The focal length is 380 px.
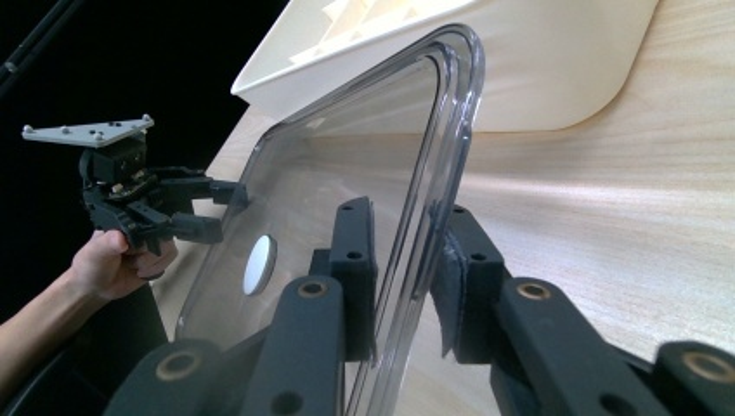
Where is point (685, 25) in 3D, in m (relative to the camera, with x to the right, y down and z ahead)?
(0.128, -0.073, 0.150)

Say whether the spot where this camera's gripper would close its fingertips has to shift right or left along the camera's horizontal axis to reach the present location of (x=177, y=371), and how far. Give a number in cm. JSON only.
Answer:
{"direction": "left", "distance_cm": 3.7}

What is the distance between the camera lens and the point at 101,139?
0.318 metres

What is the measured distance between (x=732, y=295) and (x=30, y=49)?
52.49 inches

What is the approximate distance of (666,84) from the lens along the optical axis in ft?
0.469

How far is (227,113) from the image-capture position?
1.211 metres

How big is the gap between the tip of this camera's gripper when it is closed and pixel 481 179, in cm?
8.6

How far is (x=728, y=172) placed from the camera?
11.5cm

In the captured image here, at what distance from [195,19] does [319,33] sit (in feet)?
3.216

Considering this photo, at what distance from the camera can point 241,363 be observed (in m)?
0.061

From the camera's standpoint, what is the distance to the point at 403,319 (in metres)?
0.092

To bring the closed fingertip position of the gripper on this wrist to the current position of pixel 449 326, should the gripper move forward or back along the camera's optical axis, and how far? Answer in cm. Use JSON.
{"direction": "back", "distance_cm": 2.7}

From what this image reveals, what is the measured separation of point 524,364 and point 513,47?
110mm

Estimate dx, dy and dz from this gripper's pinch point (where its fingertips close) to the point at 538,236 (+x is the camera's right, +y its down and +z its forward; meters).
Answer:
(0.058, 0.005, 0.034)

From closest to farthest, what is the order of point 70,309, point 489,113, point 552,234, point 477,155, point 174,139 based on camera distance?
1. point 552,234
2. point 489,113
3. point 477,155
4. point 70,309
5. point 174,139

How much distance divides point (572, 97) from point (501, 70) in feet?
0.102

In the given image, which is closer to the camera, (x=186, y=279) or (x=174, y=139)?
(x=186, y=279)

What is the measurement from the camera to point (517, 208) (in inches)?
6.27

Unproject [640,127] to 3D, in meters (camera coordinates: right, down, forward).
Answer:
(0.103, -0.030, 0.141)

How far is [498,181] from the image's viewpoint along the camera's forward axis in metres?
0.174

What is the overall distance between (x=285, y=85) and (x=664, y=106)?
0.660ft

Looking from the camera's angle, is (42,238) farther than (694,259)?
Yes

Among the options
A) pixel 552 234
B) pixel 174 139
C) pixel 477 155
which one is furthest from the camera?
pixel 174 139

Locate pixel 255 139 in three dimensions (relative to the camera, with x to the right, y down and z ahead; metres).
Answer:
(-0.144, -0.088, 0.489)

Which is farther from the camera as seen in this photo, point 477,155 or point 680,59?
point 477,155

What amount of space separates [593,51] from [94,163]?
0.370 metres

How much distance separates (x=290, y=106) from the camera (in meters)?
0.283
